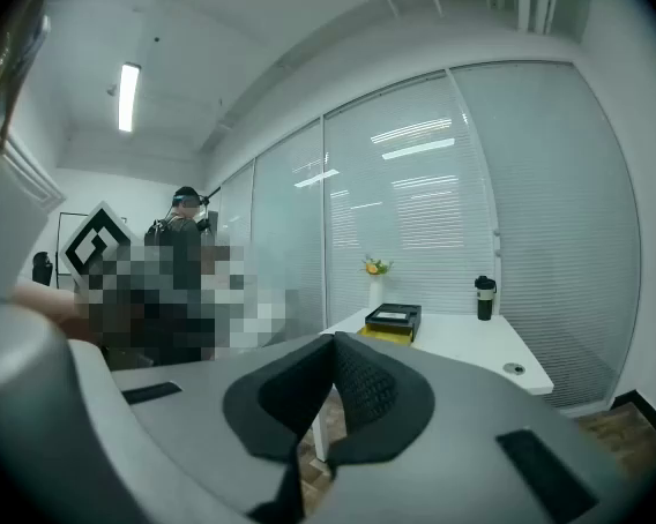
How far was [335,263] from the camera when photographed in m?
1.263

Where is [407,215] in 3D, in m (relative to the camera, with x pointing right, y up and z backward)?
(0.470, 0.274, -0.950)

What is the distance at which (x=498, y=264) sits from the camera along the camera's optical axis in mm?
651

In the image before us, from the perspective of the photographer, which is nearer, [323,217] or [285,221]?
[323,217]

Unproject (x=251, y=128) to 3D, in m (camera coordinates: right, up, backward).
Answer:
(-1.200, 1.986, -2.102)

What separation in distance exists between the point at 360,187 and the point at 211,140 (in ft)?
11.826

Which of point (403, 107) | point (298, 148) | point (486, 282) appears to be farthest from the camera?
point (298, 148)

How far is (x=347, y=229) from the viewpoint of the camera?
1.198m

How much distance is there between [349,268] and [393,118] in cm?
112.5

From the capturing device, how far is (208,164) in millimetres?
3188

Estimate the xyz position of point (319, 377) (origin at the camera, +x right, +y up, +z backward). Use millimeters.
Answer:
(-6, -69, -95)

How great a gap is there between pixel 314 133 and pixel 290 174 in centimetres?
45.9

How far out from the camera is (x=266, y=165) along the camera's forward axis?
1803mm

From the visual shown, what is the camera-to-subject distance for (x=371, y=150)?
3.480 ft

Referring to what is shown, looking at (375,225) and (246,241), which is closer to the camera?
(375,225)

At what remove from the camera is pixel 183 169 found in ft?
9.148

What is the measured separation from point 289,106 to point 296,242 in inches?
66.54

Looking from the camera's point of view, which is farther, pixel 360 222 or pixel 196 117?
pixel 196 117

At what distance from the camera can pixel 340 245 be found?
1.237 metres

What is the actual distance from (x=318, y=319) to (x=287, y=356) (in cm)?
134.6

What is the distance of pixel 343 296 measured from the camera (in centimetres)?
122.9

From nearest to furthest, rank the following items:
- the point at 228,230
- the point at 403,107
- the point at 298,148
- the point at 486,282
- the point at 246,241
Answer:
the point at 486,282, the point at 403,107, the point at 298,148, the point at 246,241, the point at 228,230

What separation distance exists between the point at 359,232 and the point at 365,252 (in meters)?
0.139
